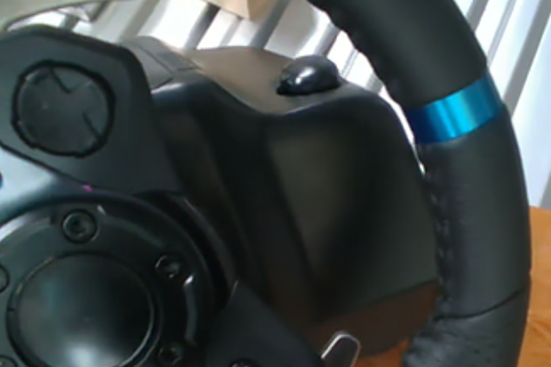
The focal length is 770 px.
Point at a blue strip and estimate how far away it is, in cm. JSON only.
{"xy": [443, 121], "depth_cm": 19.7}
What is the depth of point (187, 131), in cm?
27.2
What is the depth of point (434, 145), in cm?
20.1
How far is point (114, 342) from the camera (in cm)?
21.6
